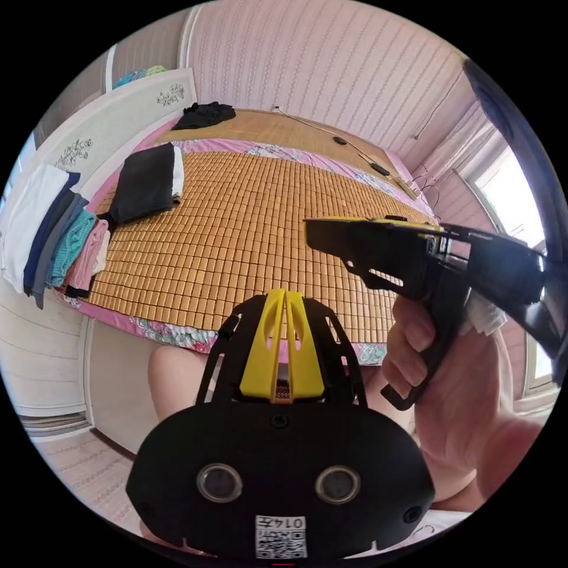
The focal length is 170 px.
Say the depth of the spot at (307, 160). About 94.7cm
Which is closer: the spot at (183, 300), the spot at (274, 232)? The spot at (183, 300)
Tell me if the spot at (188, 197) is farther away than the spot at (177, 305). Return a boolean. True
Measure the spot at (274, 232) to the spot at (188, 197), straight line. About 44.6cm
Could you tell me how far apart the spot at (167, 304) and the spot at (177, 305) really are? About 3.8cm
